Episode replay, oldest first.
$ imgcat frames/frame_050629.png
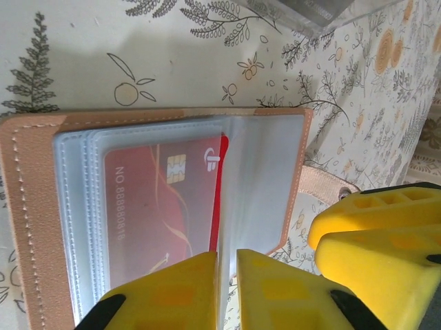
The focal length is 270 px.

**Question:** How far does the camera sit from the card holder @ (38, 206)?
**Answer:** Maybe 0.078 m.

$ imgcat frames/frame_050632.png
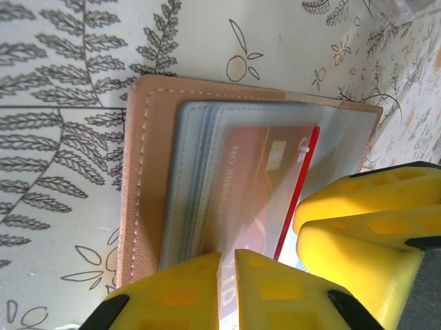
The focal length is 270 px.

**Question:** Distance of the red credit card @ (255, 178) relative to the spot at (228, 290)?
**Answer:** Roughly 0.052 m.

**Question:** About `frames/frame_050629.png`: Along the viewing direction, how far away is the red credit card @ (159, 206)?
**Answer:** Estimated at 0.101 m.

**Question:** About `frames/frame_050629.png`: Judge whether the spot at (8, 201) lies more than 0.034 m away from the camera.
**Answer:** Yes.

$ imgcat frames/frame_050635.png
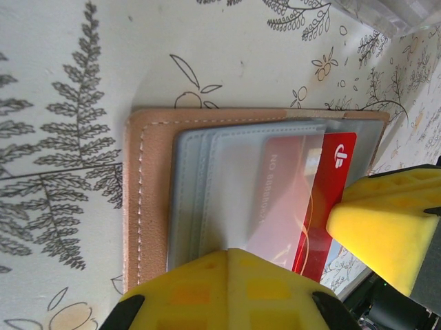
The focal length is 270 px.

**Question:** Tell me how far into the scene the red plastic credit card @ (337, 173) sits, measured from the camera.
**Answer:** 0.118 m or so.

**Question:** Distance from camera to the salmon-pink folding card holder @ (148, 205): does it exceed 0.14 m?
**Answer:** No.

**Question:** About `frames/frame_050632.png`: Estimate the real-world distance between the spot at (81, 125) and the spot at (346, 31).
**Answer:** They're about 0.115 m apart.

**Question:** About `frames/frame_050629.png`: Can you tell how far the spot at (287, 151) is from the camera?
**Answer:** Approximately 0.162 m.

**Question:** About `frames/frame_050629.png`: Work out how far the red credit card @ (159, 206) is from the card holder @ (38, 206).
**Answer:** ~0.038 m

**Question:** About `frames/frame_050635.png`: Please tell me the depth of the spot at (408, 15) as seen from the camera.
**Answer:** The depth is 0.111 m.

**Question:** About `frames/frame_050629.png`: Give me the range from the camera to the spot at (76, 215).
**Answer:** 0.084 m or so.

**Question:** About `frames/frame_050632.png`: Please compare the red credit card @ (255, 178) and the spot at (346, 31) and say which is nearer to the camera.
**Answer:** The red credit card @ (255, 178), I think.

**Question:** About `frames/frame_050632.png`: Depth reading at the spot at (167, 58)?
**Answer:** The camera is 0.066 m from the spot at (167, 58).

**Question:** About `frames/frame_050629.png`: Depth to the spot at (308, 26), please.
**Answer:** Looks like 0.145 m.

